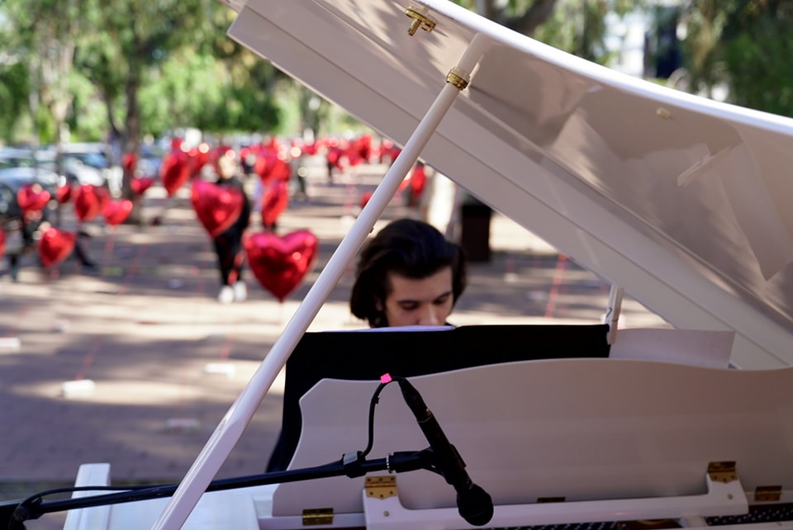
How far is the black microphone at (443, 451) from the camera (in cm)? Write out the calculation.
Edges: (405, 379), (479, 526)
True span across the view ~ 27.3 cm
Span in pixels = sqrt((479 - 405)**2 + (526 - 379)**2) = 165 px
Focal length ~ 1060 px
Depth = focal length * true span / span in pixels = 1060 * 27.3 / 165 = 175.4 cm
